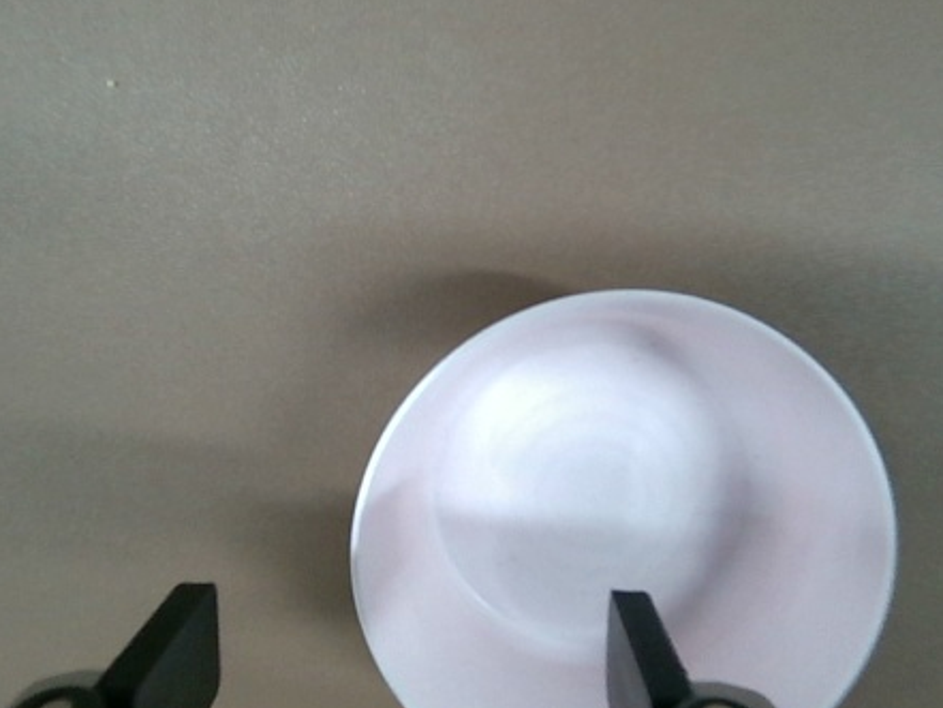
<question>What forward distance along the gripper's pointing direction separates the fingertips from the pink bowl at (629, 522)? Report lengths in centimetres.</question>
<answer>6.2</answer>
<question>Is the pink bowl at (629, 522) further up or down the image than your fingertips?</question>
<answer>up</answer>
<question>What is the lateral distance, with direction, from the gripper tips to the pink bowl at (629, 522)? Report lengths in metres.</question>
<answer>right by 0.055</answer>
